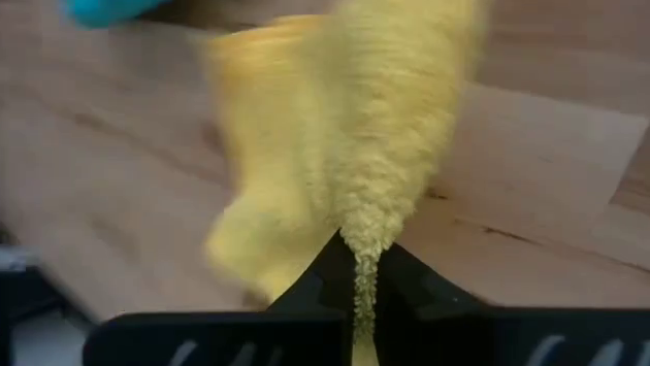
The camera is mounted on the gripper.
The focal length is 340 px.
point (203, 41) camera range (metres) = 0.214
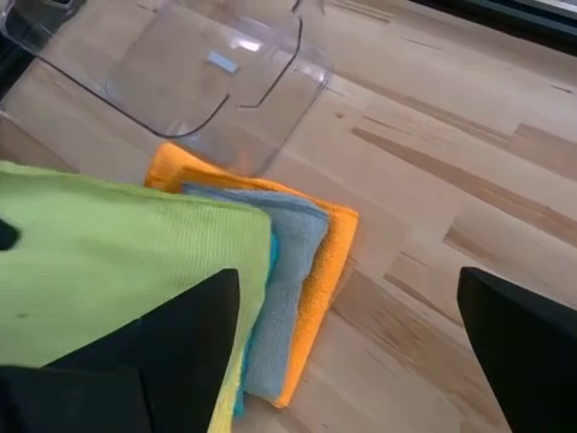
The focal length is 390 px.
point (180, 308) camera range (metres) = 0.081
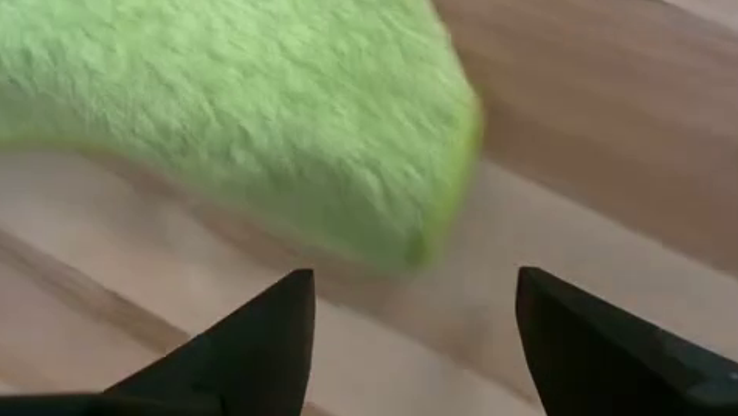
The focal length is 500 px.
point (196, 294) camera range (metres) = 0.149
